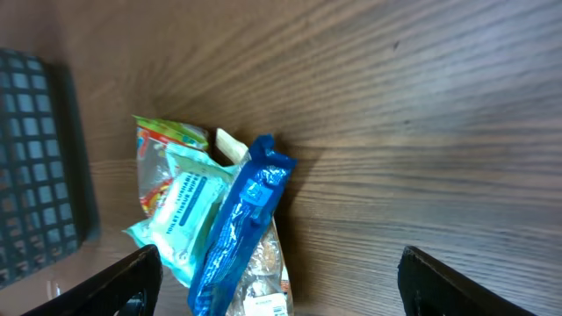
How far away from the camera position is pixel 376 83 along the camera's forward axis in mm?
221

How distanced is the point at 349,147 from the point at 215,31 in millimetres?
189

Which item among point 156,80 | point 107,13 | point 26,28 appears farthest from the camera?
point 26,28

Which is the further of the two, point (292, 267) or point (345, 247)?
point (292, 267)

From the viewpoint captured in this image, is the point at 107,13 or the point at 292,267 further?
the point at 107,13

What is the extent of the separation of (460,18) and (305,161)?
0.157 metres

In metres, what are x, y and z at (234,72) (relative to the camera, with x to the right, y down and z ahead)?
(-0.045, -0.088, 0.296)

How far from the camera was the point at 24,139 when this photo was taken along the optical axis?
43.4 cm

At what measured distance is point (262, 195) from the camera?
0.739ft

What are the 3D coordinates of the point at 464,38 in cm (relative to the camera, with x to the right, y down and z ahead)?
(12.3, -7.8, 18.5)

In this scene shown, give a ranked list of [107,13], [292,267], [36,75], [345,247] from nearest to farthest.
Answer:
1. [345,247]
2. [292,267]
3. [107,13]
4. [36,75]

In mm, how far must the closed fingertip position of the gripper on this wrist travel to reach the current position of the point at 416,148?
162

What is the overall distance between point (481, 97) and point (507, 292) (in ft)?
0.444

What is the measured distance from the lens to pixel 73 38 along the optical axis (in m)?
0.480

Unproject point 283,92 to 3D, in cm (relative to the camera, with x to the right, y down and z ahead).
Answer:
(0.5, -6.0, 26.8)

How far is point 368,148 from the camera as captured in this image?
232 millimetres

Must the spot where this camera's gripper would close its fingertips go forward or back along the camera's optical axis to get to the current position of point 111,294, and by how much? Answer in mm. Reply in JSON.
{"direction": "back", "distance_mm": 27}

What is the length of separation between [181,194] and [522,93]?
0.866 ft

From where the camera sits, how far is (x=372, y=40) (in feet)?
0.711

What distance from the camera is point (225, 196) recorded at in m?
0.245

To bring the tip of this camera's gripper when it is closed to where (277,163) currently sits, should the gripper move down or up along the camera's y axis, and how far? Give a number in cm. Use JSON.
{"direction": "up", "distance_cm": 2.9}

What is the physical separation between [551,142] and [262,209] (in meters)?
0.195

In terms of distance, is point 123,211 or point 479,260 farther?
point 123,211

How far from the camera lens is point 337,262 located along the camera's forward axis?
0.265 meters

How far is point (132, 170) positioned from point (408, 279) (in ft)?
1.459

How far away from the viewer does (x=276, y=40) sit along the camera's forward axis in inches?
10.39

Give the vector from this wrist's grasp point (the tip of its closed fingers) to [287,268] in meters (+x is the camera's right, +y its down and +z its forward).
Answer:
(0.010, 0.082, 0.204)
